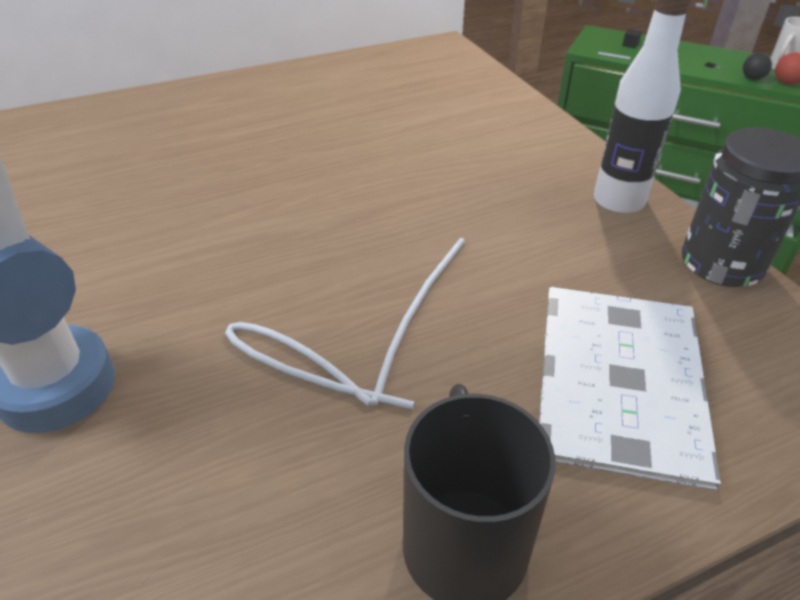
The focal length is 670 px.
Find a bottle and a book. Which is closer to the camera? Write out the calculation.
Bottle: at (642, 114), depth ≈ 68.4 cm
Book: at (626, 388), depth ≈ 56.2 cm
Compare the depths: 56.2 < 68.4
Answer: book
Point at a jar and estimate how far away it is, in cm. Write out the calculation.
Position in the image: (745, 207)
Edges: (719, 284), (776, 130)
Size in the image = √((776 − 719)² + (284 − 130)²) = 164 px
Physical size ≈ 15.1 cm
Distance = focal length × physical size / size in the image = 670 × 15.1 / 164 = 61.7 cm
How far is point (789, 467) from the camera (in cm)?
51.6
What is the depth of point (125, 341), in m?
0.611
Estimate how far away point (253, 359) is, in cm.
59.6
